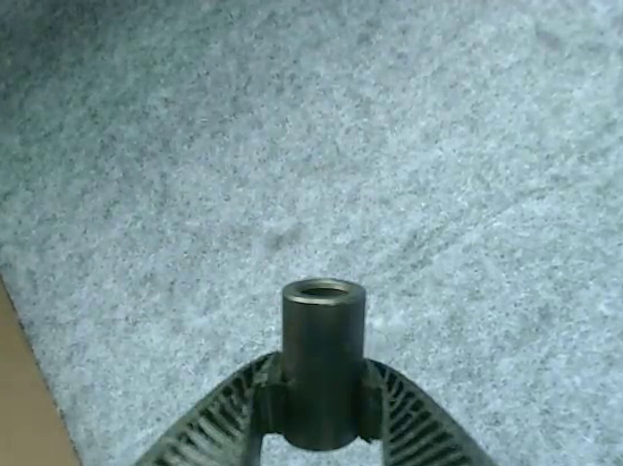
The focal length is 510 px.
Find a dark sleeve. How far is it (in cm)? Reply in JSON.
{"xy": [321, 353], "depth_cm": 11.3}
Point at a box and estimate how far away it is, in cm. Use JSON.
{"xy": [10, 431], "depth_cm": 19.1}
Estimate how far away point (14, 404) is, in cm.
20.2
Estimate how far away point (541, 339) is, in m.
0.167
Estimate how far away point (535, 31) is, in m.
0.195
